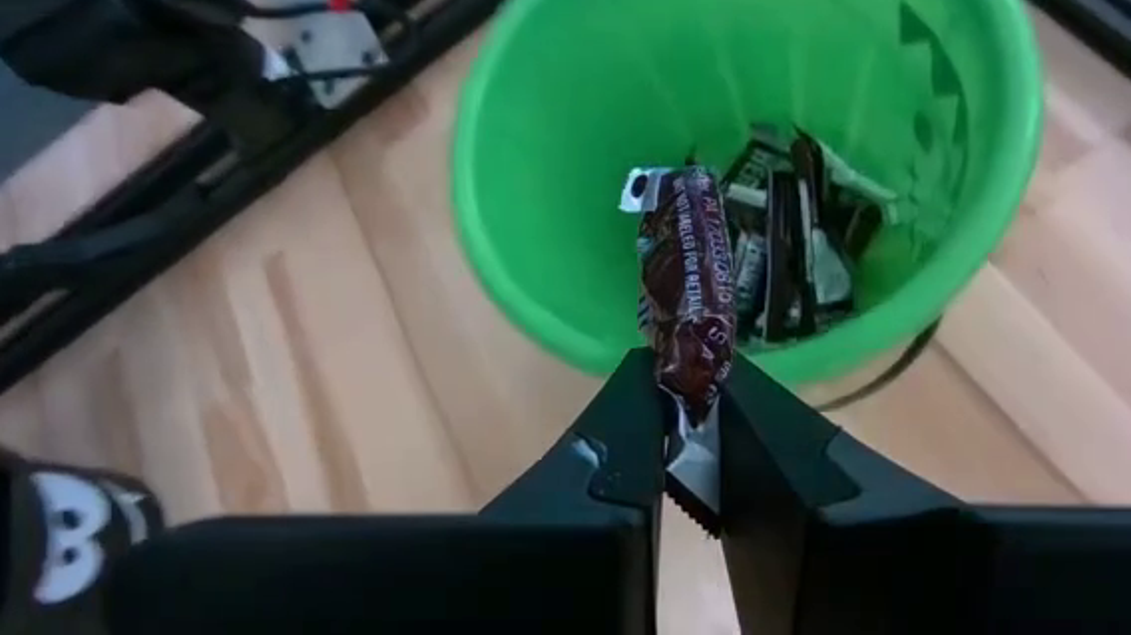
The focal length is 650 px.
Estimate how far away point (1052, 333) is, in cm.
25.7
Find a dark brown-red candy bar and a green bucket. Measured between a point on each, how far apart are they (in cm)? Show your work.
Dark brown-red candy bar: at (687, 287), depth ≈ 9.7 cm
Green bucket: at (691, 28), depth ≈ 25.5 cm
Offset in the image plane ≈ 10.0 cm
Depth offset = 25.5 − 9.7 = 15.8 cm
Straight-line distance = √(offset in the image plane² + depth offset²) = √(10.0² + 15.8²) = 18.7 cm
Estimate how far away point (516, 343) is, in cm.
33.1
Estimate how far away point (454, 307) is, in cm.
34.9
